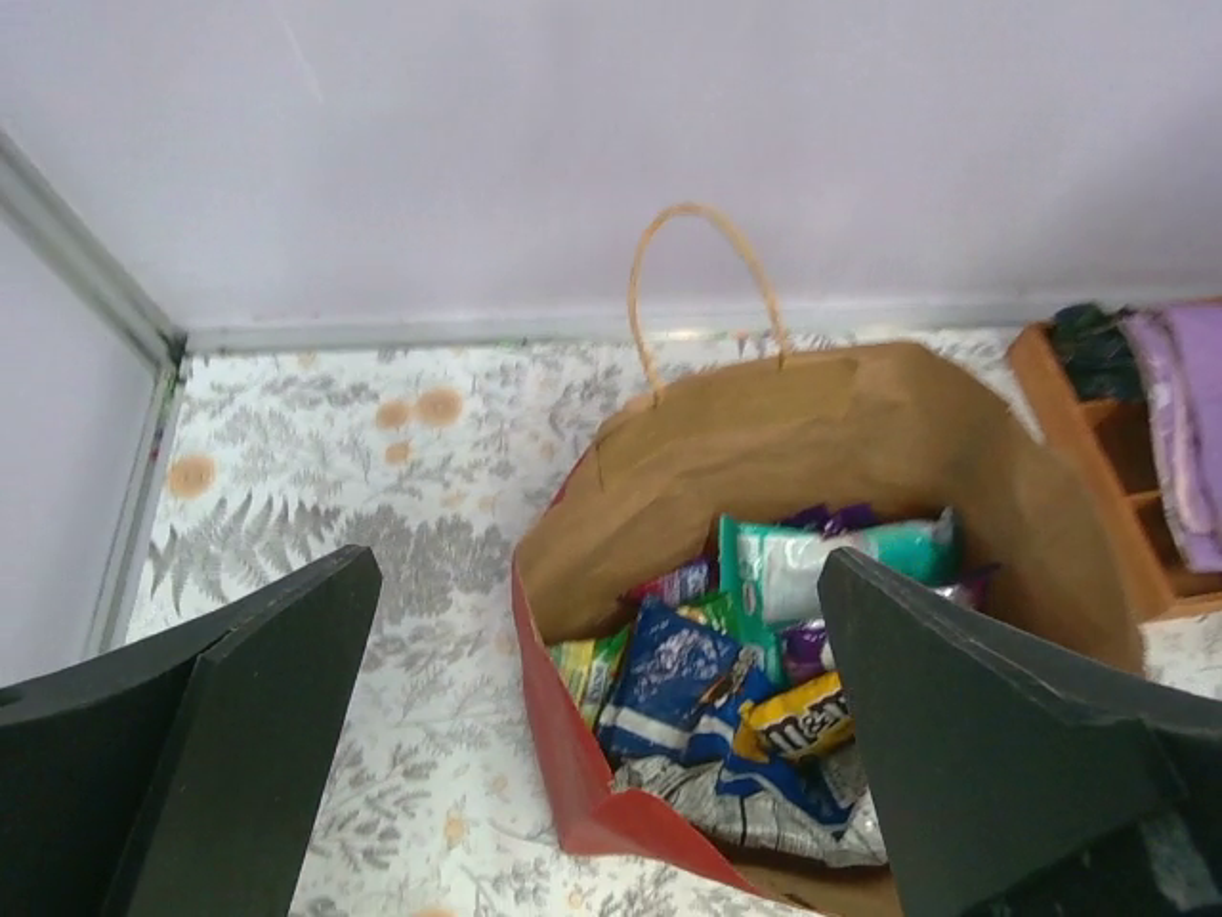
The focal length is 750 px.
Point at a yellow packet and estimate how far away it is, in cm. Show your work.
Pixel: (804, 721)
Endpoints: (788, 689), (815, 753)
Span in pixels = sqrt((815 - 788)^2 + (753 - 689)^2) = 69 px
Actual span: about 3.9 cm
Depth = focal length * actual span / span in pixels = 750 * 3.9 / 69 = 42.4 cm
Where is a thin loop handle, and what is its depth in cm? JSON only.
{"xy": [673, 211], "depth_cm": 56.9}
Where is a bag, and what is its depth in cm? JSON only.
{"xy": [884, 425], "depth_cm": 43.6}
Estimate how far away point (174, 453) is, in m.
0.631
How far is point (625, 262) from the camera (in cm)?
64.4
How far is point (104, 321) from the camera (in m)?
0.628
